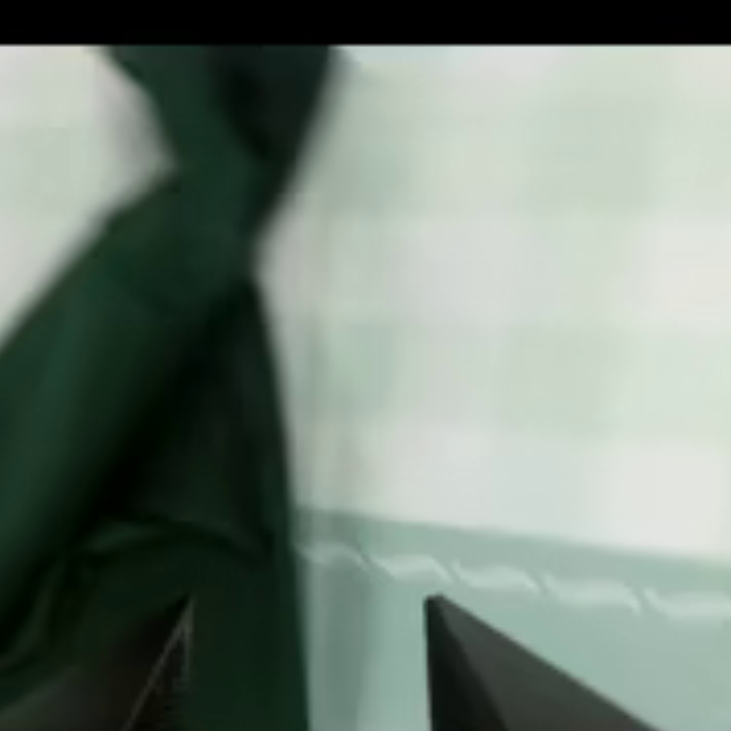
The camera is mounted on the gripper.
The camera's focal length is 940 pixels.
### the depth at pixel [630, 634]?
0.343 m

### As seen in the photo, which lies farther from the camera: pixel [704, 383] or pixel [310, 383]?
pixel [310, 383]

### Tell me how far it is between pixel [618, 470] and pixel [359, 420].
0.101 m

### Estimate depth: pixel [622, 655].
0.345 m

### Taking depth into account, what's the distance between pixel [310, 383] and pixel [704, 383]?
0.149 m

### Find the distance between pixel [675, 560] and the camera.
0.334 m

